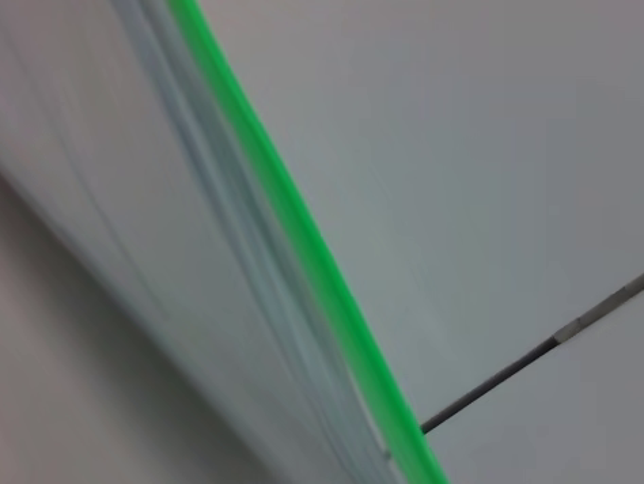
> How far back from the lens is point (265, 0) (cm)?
Roughly 34.5 centimetres from the viewpoint.
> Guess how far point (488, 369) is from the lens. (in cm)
Looks like 33.7 centimetres.
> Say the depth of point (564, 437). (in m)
Somewhere near 0.332 metres.
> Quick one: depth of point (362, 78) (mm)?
340 millimetres or so.
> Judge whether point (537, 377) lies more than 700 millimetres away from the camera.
Nope
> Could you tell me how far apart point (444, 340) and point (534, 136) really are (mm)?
I get 90 millimetres.
